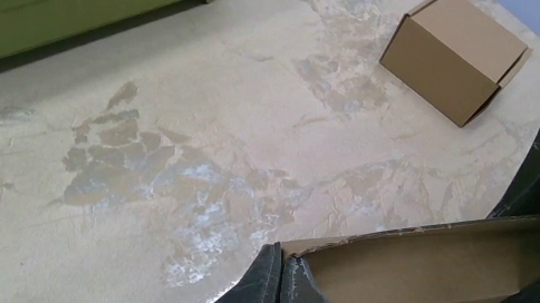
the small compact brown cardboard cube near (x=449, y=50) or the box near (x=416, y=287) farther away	the small compact brown cardboard cube
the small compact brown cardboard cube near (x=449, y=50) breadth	0.11 m
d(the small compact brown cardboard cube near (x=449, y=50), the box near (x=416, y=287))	0.30 m
